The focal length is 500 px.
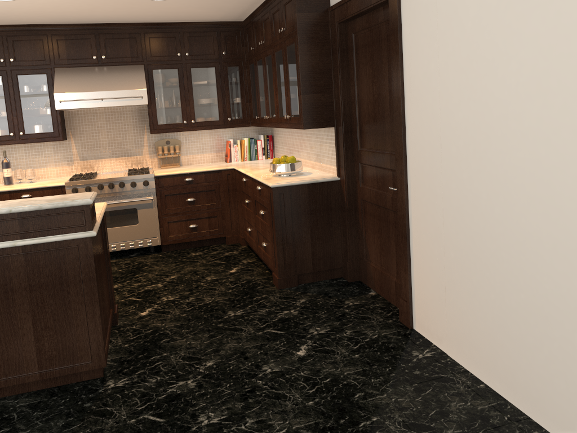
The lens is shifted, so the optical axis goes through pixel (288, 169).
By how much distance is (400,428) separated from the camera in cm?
233

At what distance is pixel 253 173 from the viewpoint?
490 centimetres

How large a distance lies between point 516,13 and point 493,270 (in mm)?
1231

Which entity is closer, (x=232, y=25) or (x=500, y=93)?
(x=500, y=93)

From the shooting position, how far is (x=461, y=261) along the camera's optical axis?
274cm

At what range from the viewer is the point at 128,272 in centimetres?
500

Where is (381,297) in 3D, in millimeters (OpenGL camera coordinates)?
(735, -1007, -3919)

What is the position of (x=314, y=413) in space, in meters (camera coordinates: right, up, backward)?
(0.13, -1.22, -2.49)

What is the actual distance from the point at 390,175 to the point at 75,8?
3329 mm

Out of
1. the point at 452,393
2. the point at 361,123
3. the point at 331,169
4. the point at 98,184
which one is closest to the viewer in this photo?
the point at 452,393

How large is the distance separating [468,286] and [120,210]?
3.93 metres

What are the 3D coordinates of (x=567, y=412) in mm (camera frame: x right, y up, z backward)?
(1190, -1040, -2125)

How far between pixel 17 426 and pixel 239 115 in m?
4.08

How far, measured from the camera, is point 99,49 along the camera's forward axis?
5.50 metres

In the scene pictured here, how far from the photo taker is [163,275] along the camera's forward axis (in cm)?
483

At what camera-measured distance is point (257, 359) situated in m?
3.07

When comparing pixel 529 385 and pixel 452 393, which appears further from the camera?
pixel 452 393

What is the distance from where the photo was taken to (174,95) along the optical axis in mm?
5791

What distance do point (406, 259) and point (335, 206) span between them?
1.14 metres

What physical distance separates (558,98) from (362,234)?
7.82 feet

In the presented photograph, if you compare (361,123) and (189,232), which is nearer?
(361,123)

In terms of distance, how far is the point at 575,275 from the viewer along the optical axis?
2015mm

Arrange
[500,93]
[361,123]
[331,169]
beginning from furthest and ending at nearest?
[331,169] → [361,123] → [500,93]
